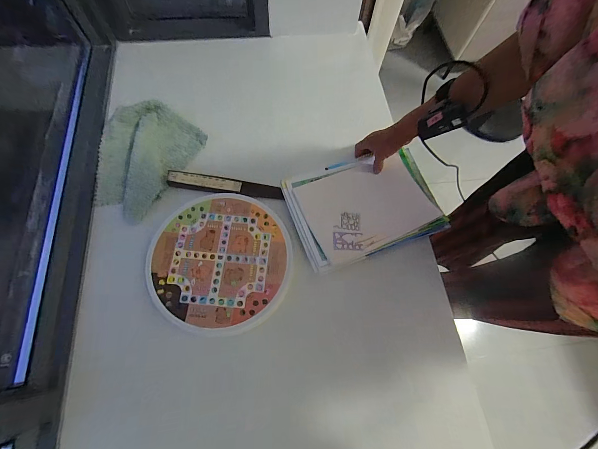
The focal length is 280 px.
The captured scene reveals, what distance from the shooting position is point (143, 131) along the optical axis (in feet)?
2.128

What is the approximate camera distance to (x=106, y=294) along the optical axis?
1.775 ft

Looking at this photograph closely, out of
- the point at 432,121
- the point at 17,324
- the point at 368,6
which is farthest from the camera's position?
the point at 368,6

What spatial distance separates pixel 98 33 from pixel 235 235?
656mm

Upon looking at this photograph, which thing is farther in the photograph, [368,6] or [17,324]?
[368,6]

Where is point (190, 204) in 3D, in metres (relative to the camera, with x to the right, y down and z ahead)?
(-0.228, -0.041, 0.586)

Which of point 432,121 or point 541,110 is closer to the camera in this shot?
point 541,110

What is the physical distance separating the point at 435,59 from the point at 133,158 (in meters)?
1.714

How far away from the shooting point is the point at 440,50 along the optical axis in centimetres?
158.0

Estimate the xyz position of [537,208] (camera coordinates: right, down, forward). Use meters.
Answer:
(0.335, -0.022, 0.396)

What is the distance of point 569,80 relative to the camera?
259mm

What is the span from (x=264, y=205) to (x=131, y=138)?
348mm

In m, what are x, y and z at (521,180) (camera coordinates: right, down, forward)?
(0.332, -0.066, 0.421)

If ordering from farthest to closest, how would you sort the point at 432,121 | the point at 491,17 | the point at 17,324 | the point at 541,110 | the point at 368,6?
the point at 491,17 → the point at 368,6 → the point at 17,324 → the point at 432,121 → the point at 541,110

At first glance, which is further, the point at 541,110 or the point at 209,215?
the point at 209,215

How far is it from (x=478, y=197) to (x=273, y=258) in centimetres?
51.3

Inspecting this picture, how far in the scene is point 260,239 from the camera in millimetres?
563

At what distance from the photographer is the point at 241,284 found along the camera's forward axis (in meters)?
0.527

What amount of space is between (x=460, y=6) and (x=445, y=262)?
4.524ft

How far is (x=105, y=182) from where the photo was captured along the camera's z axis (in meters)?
0.608

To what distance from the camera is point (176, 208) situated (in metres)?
0.583

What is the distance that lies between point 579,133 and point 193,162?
2.077 feet

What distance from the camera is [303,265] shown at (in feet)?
1.781
